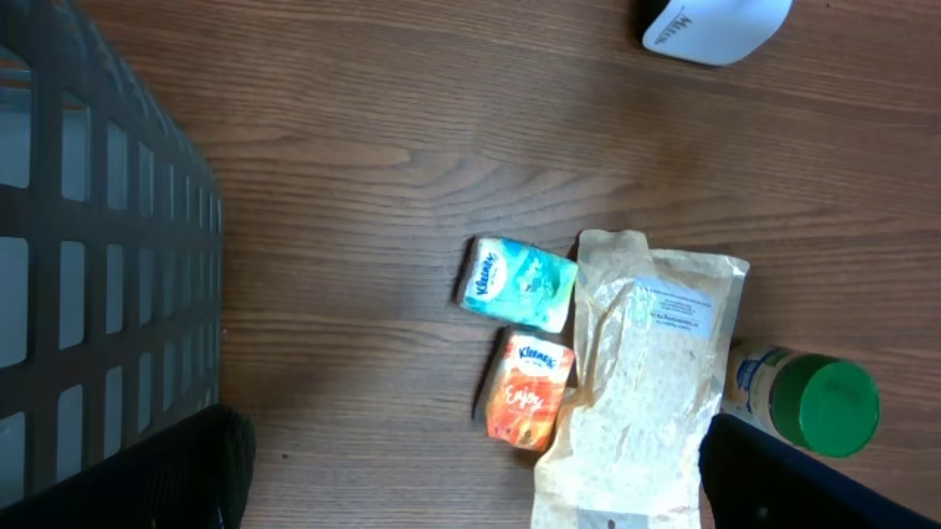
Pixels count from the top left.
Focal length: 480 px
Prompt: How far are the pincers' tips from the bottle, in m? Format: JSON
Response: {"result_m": 0.312}

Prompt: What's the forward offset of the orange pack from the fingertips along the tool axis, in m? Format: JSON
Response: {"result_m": 0.190}

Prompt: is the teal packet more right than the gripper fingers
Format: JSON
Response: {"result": true}

